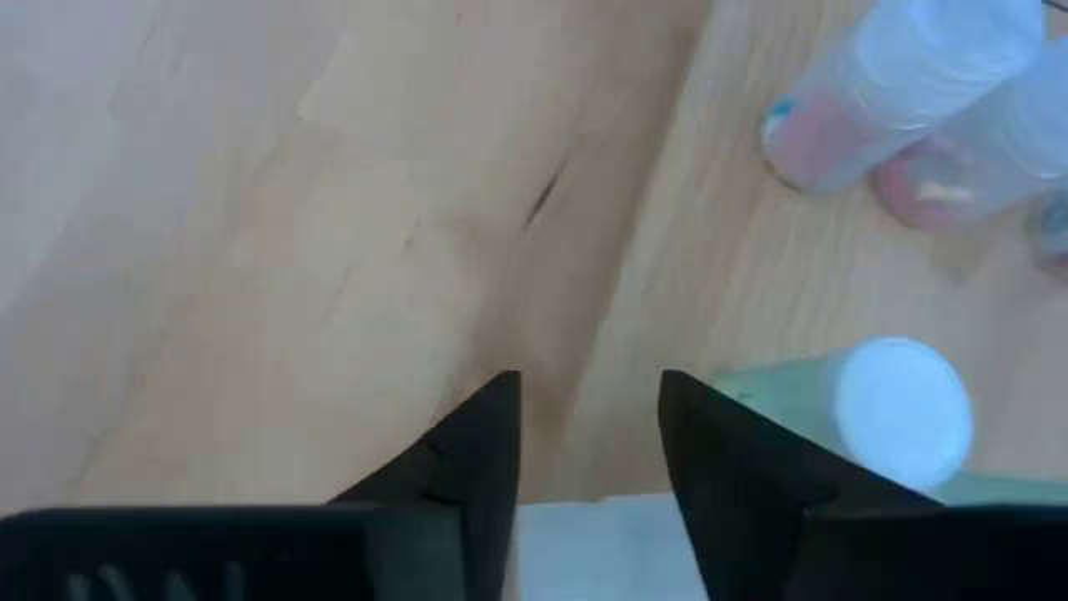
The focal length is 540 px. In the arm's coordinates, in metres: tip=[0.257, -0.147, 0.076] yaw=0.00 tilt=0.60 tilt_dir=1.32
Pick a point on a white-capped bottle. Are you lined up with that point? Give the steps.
White-capped bottle: pixel (903, 409)
Where the gripper would land if lowered vertically: (528, 414)
Offset right in the image ≈ 0.054 m
Offset up in the image ≈ -0.002 m
Image right, in the arm's axes = (cos(yaw), sin(yaw)) = (cos(0.00), sin(0.00)) = (1.000, 0.000)
Image up, in the arm's axes = (-sin(yaw), cos(yaw)) = (0.000, 1.000)
Move = offset right × image right + offset up × image up = 0.054 × (1.000, 0.000) + (-0.002) × (0.000, 1.000) = (0.054, -0.002) m
New position = tip + move = (0.257, -0.147) + (0.054, -0.002) = (0.311, -0.149) m
Length of the move = √(0.054² + (-0.002)²) = 0.054 m
Lined up (within 0.02 m)? 0.054 ≥ 0.02, so no
